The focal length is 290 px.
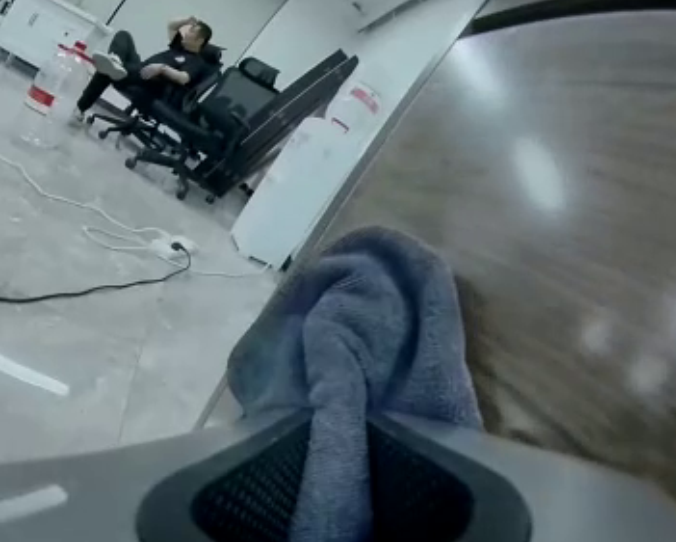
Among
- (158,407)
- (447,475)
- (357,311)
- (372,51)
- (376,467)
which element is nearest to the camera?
(447,475)

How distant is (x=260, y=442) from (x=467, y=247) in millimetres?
99

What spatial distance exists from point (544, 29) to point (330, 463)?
0.781 ft

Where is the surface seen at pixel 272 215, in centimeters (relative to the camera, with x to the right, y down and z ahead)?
(-33.2, -28.4, 143.6)

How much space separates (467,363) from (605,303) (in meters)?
0.049

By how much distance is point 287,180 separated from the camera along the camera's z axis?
1.386 metres

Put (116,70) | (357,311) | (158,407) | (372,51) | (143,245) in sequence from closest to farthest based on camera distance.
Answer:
(357,311) < (158,407) < (143,245) < (116,70) < (372,51)

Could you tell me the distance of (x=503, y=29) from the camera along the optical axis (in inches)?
5.63

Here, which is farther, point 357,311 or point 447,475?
point 357,311

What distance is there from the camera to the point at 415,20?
6.289 ft

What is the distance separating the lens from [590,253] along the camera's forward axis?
71 mm

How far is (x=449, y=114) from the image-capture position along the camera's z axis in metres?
0.152

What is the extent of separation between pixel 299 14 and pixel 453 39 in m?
3.744

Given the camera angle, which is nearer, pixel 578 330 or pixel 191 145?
pixel 578 330

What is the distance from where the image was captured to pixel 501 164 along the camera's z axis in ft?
0.361

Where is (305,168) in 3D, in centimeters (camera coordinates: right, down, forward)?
(-16.3, -50.6, 138.4)

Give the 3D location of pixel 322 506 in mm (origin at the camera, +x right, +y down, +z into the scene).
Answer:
(-6, 80, 83)

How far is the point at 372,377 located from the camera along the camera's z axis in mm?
104

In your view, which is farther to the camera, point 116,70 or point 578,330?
point 116,70

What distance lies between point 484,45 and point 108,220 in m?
1.179

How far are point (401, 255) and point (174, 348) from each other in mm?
685

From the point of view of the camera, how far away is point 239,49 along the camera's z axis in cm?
268.7

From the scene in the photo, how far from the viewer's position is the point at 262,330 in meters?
0.134
